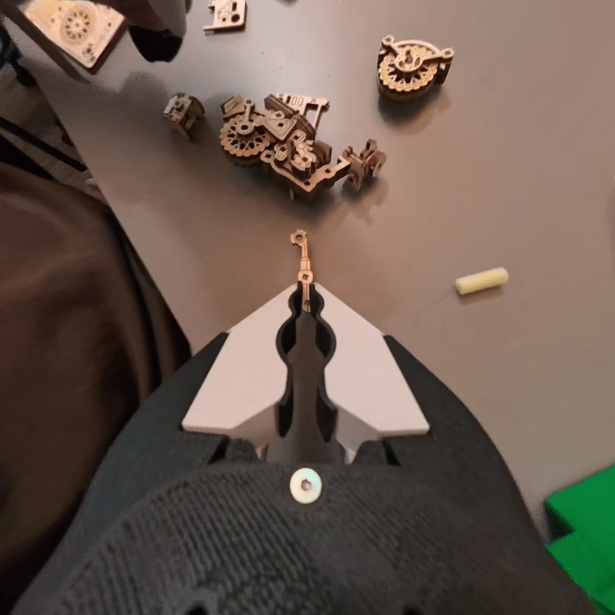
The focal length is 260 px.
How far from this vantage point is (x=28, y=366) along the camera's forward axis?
158 mm

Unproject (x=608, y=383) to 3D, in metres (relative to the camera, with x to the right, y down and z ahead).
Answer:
(0.168, 0.043, 0.144)

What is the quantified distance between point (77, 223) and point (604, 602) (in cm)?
34.7

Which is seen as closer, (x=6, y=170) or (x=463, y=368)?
(x=463, y=368)

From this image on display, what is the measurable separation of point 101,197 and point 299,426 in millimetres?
241

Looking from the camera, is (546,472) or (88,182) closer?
(546,472)

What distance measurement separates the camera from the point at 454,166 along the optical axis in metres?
0.16

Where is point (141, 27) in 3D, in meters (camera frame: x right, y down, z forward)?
(-0.094, -0.158, 0.146)

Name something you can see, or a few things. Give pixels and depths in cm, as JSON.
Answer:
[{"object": "small block", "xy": [183, 111], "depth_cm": 17.7}, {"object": "wheel assembly", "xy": [414, 68], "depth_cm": 15.1}, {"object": "thin wooden link rod", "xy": [303, 263], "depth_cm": 16.8}, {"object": "pale peg", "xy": [480, 279], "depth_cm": 14.9}, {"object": "cut-out sheet", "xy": [73, 30], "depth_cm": 21.1}, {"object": "wooden model", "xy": [276, 143], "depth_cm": 15.6}]

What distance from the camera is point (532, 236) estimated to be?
154 mm

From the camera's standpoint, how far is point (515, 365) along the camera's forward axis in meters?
0.15

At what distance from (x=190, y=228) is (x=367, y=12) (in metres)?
0.19

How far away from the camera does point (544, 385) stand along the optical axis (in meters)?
0.15

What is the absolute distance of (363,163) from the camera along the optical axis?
15.0 cm

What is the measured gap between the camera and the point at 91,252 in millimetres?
191

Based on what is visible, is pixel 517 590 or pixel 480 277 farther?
pixel 480 277

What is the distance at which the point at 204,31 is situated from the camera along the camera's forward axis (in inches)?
7.74

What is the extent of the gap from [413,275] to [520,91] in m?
0.13
